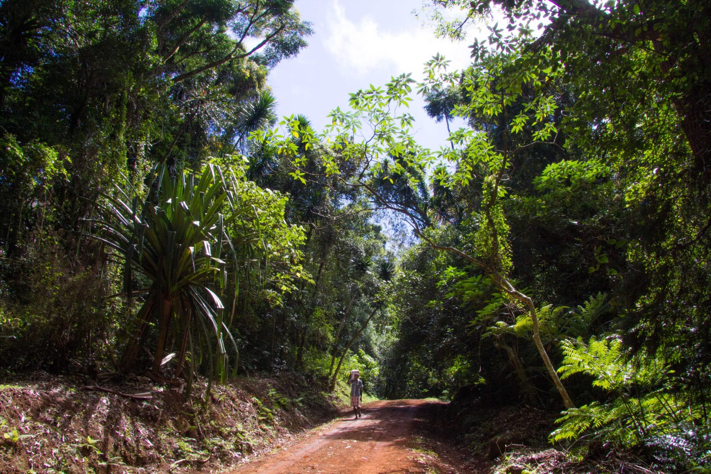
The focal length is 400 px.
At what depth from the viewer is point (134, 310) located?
6.95m

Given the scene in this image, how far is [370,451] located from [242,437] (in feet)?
7.66

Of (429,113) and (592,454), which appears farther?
(429,113)

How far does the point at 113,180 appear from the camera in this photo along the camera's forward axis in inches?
269

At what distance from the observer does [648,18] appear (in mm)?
3414

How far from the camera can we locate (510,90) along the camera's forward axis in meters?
4.56

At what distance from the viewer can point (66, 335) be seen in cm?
567

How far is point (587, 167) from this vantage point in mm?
9734

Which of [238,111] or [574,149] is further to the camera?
[238,111]

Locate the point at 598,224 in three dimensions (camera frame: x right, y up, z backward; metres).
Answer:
(5.29, 0.27, -8.73)

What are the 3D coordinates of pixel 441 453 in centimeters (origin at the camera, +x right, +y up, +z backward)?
(167, -423, -785)

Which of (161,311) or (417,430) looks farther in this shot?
(417,430)

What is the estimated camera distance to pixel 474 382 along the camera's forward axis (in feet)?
37.9

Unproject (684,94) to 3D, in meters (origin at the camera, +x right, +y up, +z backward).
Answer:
(2.77, 1.20, -3.38)

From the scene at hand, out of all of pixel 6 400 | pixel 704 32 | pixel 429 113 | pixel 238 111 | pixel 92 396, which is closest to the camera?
pixel 704 32

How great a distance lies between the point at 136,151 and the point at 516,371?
9150mm

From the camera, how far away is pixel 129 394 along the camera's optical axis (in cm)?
562

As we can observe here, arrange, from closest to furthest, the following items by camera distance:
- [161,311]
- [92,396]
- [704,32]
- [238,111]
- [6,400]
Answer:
[704,32]
[6,400]
[92,396]
[161,311]
[238,111]

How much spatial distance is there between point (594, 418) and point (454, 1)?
605cm

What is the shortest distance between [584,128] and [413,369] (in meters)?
19.8

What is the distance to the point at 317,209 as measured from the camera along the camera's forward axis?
15531mm

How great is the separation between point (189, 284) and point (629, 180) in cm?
606

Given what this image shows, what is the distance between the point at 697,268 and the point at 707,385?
3.17 feet
